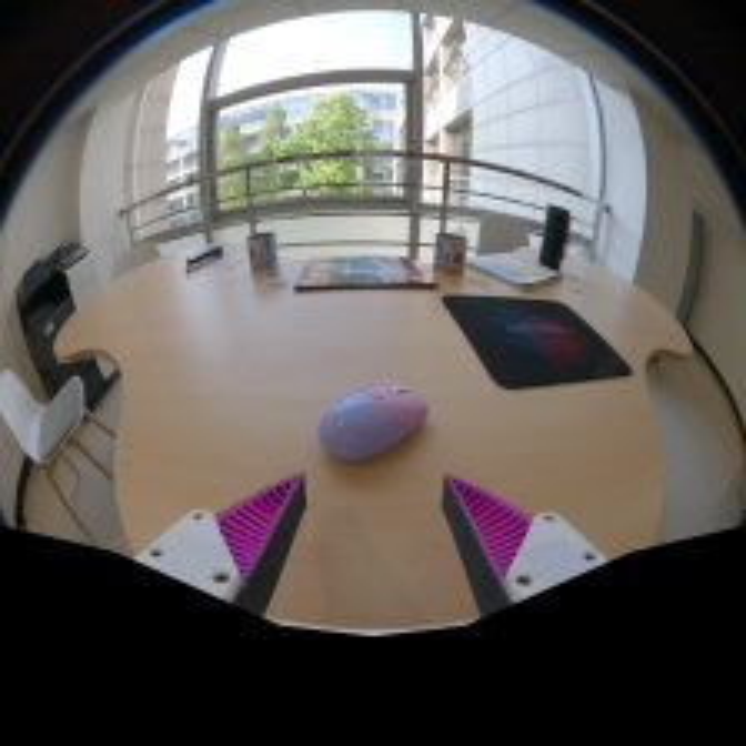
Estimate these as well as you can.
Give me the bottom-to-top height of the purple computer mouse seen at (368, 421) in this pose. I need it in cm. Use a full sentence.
As it sits, the purple computer mouse seen at (368, 421) is 3.8 cm tall.
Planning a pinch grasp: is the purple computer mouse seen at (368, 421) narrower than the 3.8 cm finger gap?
no
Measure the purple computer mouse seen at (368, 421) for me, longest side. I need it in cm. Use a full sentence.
Tip to tip, the purple computer mouse seen at (368, 421) measures about 8.4 cm.
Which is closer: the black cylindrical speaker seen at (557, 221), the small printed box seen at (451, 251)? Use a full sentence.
Between the small printed box seen at (451, 251) and the black cylindrical speaker seen at (557, 221), the nearer to the camera turns out to be the small printed box.
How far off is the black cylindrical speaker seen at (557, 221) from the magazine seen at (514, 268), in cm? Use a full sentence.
Between the magazine seen at (514, 268) and the black cylindrical speaker seen at (557, 221), the distance is 26.1 cm.
